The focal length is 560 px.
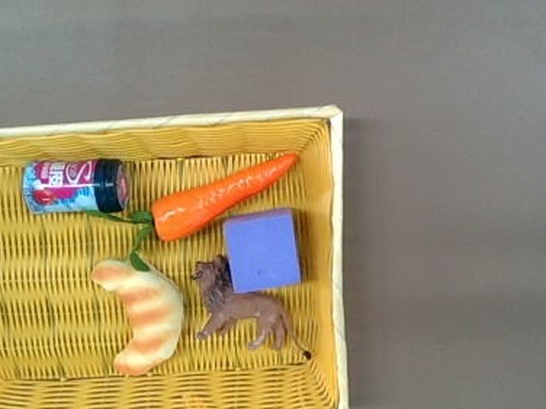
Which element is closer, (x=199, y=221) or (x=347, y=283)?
(x=199, y=221)

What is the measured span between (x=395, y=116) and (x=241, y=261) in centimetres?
19.9

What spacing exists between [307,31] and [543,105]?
0.237 m

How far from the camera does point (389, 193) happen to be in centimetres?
54.1

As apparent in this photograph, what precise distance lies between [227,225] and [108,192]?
107mm

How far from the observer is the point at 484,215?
1.775ft

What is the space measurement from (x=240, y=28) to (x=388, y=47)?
0.138 metres

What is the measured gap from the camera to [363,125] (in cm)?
53.2

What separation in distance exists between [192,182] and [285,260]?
12.2 centimetres

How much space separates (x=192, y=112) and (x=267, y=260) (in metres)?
0.158

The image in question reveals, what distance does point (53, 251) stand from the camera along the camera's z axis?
55.9cm

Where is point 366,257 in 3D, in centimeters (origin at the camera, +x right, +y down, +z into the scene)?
(9.3, 5.3, 55.2)

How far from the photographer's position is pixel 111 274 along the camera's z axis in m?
0.528

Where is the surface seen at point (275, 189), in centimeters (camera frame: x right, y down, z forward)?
(0.3, -1.4, 53.7)

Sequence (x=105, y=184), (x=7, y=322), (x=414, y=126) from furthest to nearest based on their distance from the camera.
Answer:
(x=7, y=322) > (x=414, y=126) > (x=105, y=184)

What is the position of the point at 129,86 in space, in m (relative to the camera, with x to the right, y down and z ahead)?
(-0.131, -0.109, 0.535)

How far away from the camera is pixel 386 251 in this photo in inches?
21.67

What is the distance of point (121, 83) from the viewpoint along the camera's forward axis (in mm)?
535

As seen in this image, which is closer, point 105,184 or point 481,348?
point 105,184

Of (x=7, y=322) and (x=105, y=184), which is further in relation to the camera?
(x=7, y=322)

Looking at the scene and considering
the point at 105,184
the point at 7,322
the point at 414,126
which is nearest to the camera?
the point at 105,184

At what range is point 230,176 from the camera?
0.522 m

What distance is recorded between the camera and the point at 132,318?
1.762ft
